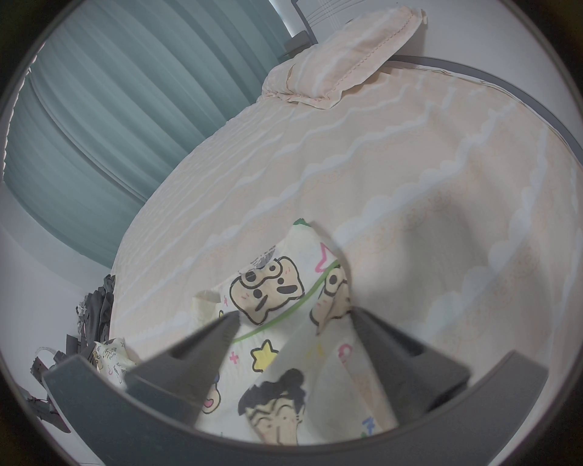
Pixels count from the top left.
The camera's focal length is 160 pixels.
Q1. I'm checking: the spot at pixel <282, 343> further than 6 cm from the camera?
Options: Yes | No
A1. Yes

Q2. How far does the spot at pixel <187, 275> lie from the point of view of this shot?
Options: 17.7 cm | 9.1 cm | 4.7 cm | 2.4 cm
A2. 17.7 cm

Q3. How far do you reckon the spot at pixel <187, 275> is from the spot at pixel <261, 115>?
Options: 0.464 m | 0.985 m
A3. 0.464 m

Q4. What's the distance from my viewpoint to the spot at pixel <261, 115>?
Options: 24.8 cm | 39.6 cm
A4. 39.6 cm

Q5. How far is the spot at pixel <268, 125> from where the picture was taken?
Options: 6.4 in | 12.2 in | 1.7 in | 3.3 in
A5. 12.2 in

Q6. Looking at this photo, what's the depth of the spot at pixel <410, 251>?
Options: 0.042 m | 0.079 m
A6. 0.079 m

